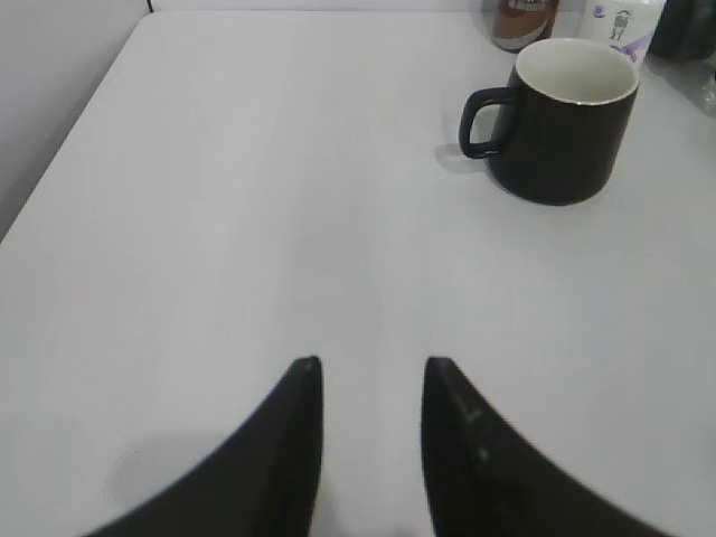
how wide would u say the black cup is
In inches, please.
4 in or so.
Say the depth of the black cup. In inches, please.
About 14 in from the camera.
